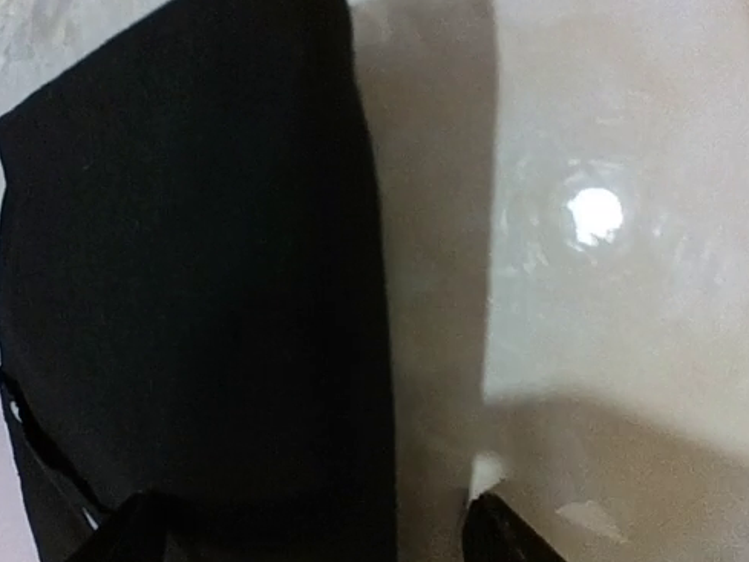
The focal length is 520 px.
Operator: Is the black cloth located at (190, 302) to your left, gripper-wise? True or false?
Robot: True
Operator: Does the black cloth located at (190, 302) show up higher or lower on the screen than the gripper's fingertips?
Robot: Higher
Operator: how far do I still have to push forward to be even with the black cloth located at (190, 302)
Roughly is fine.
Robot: 0.04 meters
